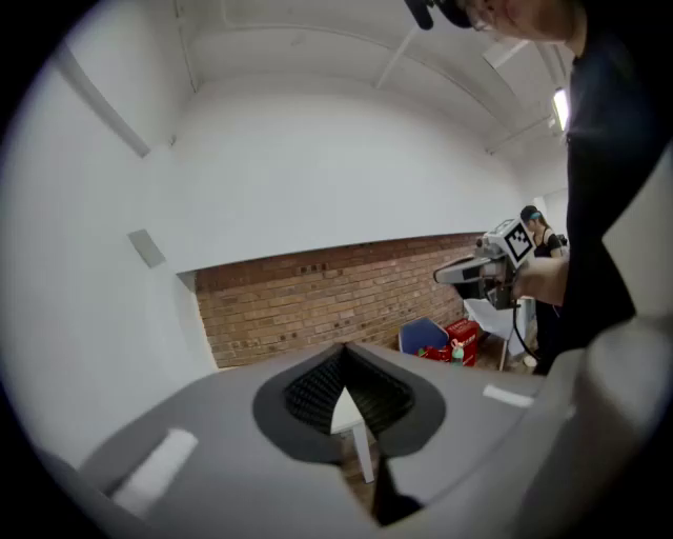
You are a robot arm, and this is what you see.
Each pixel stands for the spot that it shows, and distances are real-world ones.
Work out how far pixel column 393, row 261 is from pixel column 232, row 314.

119.5 cm

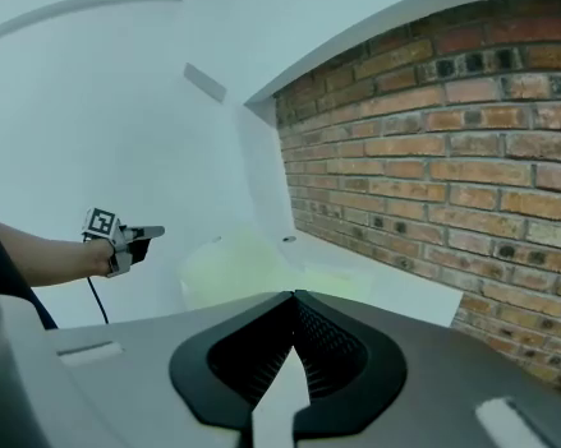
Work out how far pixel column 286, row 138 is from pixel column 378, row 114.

47.4 cm

